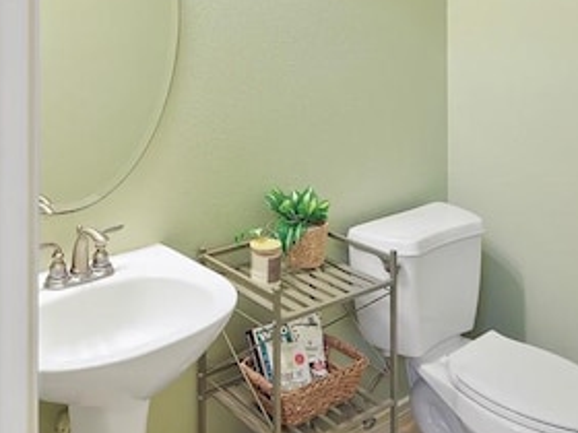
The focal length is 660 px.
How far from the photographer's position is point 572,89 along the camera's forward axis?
2.09m

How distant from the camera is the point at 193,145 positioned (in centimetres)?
170

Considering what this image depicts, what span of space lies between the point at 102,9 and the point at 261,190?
0.66 meters

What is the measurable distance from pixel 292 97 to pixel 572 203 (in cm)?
96

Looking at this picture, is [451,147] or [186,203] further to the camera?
[451,147]

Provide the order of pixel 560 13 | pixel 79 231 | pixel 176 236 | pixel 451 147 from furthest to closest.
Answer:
pixel 451 147 > pixel 560 13 > pixel 176 236 > pixel 79 231

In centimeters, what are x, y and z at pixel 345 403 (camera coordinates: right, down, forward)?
(14, 50, 184)

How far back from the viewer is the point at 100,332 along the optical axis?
145 cm

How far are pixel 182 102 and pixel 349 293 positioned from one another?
649 mm

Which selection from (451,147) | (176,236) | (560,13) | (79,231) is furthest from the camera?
(451,147)

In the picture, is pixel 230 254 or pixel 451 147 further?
pixel 451 147

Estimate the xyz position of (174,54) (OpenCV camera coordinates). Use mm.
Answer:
(-288, -406, 1610)

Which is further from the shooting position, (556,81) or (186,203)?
(556,81)

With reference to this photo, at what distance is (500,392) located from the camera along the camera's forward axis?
179 centimetres

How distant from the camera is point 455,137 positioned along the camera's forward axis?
7.96 feet

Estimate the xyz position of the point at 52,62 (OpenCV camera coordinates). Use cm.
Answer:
(-54, -35, 144)

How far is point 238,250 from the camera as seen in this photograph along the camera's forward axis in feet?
6.00

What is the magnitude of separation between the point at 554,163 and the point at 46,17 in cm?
160

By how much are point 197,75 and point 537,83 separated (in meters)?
1.14

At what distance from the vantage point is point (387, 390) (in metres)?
2.31

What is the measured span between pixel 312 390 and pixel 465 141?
115cm

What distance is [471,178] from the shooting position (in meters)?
2.40

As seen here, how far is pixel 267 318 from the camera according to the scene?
1.91 meters
